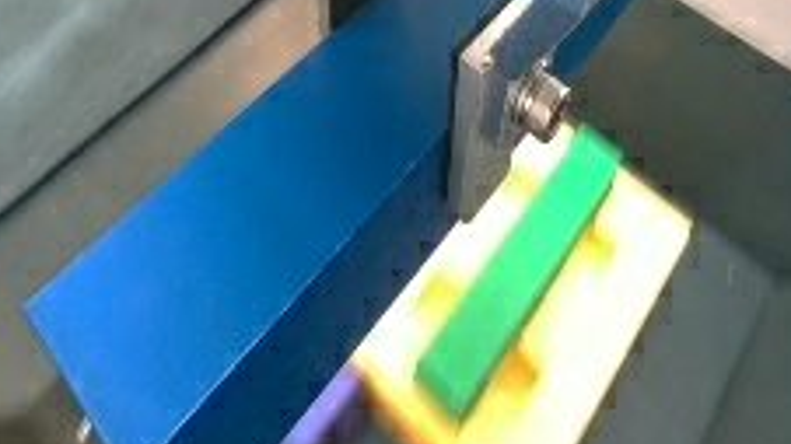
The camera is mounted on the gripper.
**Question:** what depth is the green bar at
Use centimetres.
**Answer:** 36.0

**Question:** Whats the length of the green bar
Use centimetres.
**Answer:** 20.4

